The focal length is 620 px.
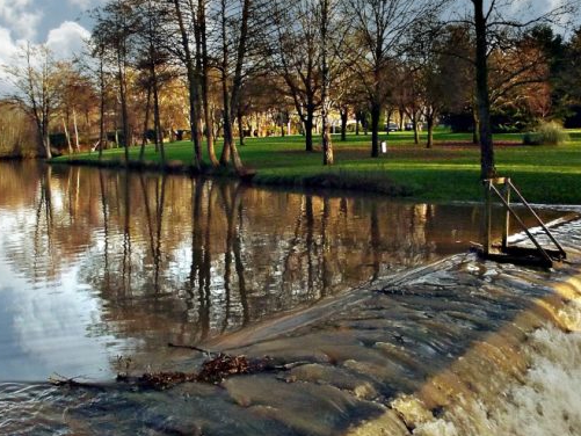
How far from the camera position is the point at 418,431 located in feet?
16.7

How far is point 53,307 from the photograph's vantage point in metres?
9.49

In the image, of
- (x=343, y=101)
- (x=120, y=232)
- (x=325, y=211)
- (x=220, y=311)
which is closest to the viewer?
(x=220, y=311)

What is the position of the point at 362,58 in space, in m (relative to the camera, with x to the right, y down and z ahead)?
(4.52, -10.03, 38.85)

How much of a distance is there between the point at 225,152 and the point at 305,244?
79.9 ft

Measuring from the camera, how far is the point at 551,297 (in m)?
8.93

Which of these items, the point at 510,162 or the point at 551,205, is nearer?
the point at 551,205

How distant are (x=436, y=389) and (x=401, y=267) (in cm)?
626

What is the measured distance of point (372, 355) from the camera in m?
6.16

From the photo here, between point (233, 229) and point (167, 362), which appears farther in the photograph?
point (233, 229)

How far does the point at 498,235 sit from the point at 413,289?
6.78 m

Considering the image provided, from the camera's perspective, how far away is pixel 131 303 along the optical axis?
9630mm

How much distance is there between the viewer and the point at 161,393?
17.2 feet

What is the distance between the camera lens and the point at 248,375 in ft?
18.2

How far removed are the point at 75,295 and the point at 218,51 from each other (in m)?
27.1

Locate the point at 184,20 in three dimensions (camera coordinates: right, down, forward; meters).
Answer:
(-5.95, -11.16, 34.80)

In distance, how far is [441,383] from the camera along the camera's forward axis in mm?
5841

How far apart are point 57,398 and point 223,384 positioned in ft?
4.73

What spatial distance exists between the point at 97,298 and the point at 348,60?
30557 mm

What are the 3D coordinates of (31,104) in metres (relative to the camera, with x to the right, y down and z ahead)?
(-29.31, -12.82, 70.11)

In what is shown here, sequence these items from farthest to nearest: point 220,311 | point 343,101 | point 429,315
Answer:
1. point 343,101
2. point 220,311
3. point 429,315

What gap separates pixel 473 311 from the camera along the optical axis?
8.01 m

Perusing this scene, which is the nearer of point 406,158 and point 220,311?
point 220,311
